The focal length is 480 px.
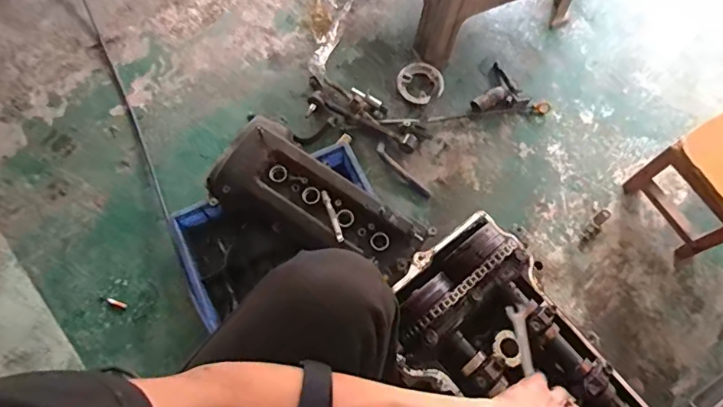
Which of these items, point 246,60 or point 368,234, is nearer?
point 368,234

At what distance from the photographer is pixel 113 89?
1265 millimetres

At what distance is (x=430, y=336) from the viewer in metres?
0.526

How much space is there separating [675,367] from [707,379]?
0.061m

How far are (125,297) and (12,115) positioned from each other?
23.64 inches

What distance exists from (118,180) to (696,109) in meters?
1.539

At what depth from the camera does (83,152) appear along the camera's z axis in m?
1.218

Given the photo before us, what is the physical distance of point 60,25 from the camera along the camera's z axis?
1.359 meters

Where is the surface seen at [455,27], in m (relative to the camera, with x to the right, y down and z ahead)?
(0.232, -0.436, 1.187)

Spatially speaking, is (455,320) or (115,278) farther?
(115,278)

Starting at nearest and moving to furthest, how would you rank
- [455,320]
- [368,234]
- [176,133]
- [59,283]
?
1. [455,320]
2. [368,234]
3. [59,283]
4. [176,133]

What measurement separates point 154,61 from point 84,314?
0.673 meters

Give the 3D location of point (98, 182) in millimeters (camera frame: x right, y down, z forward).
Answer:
(-649, -52, 1185)

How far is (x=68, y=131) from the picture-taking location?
123.2 centimetres

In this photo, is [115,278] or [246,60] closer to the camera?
[115,278]

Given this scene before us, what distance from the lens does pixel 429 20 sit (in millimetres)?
1186

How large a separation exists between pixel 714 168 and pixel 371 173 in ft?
2.396

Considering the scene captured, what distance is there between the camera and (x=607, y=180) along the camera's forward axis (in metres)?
1.235

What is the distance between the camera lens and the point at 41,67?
1276 mm

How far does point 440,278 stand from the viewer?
0.548 m

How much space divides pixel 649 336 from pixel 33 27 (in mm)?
1830

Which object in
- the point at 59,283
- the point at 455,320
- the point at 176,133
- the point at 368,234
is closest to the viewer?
the point at 455,320

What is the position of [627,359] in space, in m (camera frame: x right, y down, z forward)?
(0.638, 0.375, 1.150)
